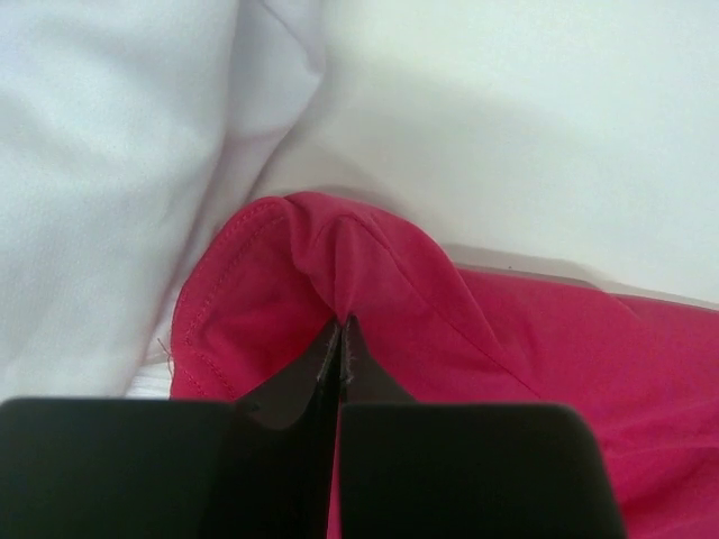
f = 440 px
| depth at the spot at (x=445, y=352) | 18 cm. |
| estimated 3D distance, the spot at (x=547, y=71) to the white t-shirt at pixel (x=90, y=167) | 18 cm. |
| 3D dist the spot at (x=690, y=310) to the spot at (x=445, y=352) | 15 cm. |
| the white t-shirt at pixel (x=90, y=167) depth (from camera) | 11 cm. |
| nearer item, the spot at (x=690, y=310) vs the spot at (x=69, y=272) | The spot at (x=69, y=272). |
